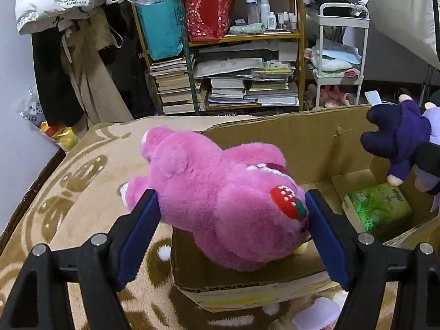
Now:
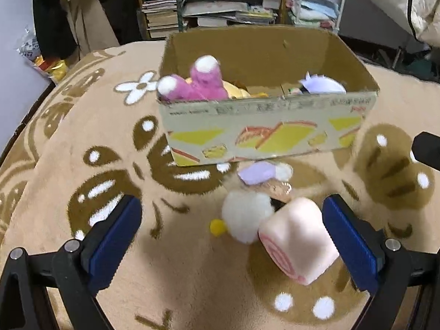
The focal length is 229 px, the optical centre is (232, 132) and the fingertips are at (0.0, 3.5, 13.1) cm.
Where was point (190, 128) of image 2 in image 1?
[230, 299]
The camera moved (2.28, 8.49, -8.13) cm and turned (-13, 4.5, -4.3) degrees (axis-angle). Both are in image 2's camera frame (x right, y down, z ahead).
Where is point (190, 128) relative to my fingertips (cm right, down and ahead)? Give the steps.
Match in image 1: (230, 299)
Lens distortion: too large to triangulate
Depth ≈ 22.6 cm
Right of the camera = (x − centre x) × depth / focal length = (190 − 232) × 22.6 / 229 = -4.1 cm
Down from the camera = (y − centre y) × depth / focal length = (128 − 132) × 22.6 / 229 = -0.4 cm
From the fingertips = (right, down, depth) − fingertips = (-4.1, -0.4, 22.6) − (0.0, 3.5, 13.1) = (-4.1, -3.9, 9.5) cm
Would the fingertips close on that exact spot? no
